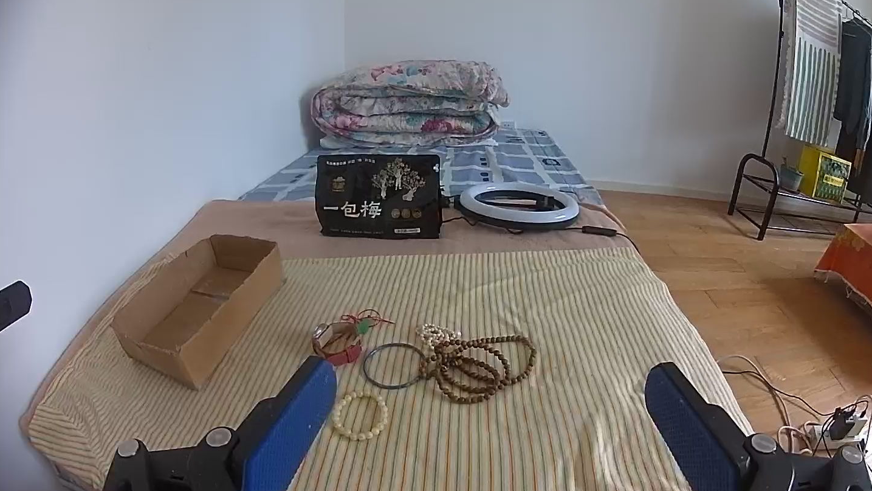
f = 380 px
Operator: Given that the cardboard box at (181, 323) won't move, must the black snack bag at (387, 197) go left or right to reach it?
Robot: left
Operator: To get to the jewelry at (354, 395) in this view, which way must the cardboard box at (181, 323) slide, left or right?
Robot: right
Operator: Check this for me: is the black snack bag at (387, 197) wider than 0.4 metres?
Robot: No.
